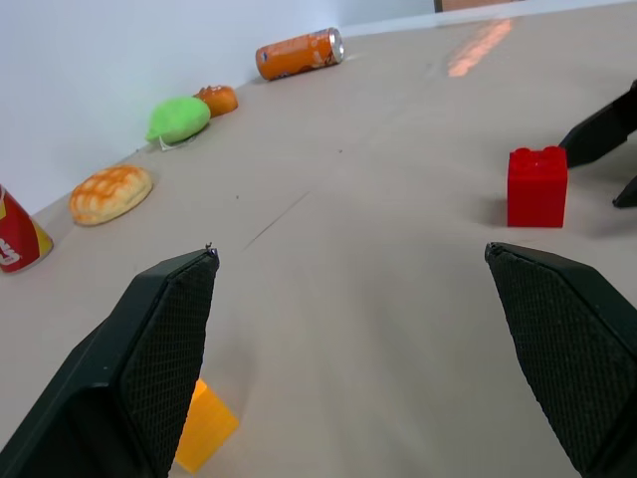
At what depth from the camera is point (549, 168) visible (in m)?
0.23

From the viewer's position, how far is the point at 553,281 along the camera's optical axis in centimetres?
7.4

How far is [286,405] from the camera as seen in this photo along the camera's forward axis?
0.670 ft

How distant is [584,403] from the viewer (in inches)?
2.58

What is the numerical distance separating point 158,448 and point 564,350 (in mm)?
74

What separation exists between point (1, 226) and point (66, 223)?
94 millimetres

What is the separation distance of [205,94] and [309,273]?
1.503 feet

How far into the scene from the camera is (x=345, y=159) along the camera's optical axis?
0.40 meters

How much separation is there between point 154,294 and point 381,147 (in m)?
0.35

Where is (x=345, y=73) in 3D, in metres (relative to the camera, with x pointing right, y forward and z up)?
(0.047, 0.676, 0.290)

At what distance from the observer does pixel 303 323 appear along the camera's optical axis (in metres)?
0.25

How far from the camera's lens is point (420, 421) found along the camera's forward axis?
17.4 centimetres

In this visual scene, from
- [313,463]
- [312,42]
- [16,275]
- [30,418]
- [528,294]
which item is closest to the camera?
[30,418]

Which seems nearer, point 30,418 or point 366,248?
point 30,418

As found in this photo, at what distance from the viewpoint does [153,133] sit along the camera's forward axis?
1.910ft

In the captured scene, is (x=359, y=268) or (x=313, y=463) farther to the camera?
(x=359, y=268)

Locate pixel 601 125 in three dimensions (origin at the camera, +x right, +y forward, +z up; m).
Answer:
(0.186, 0.255, 0.076)

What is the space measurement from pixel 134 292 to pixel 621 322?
0.08 m

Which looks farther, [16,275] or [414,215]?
[16,275]

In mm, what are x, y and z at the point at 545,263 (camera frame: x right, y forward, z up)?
(46, 78, -5)

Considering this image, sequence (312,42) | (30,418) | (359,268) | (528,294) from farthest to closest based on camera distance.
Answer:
(312,42), (359,268), (528,294), (30,418)

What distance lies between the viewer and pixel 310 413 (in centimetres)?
19.7
